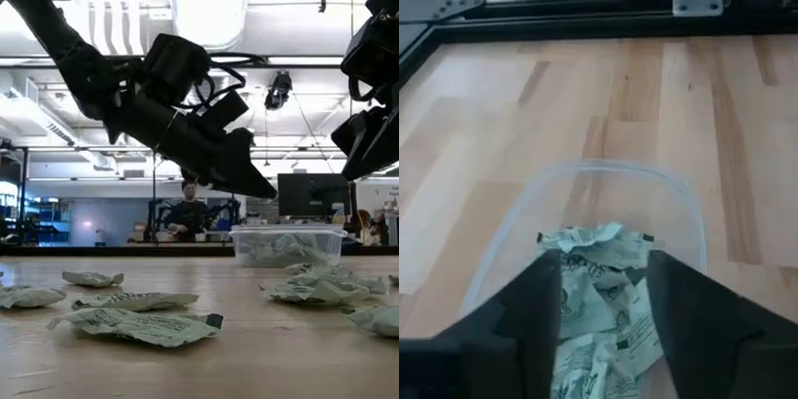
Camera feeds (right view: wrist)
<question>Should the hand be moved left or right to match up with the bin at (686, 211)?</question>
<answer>right</answer>
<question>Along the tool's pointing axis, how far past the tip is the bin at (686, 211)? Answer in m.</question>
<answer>0.119 metres</answer>
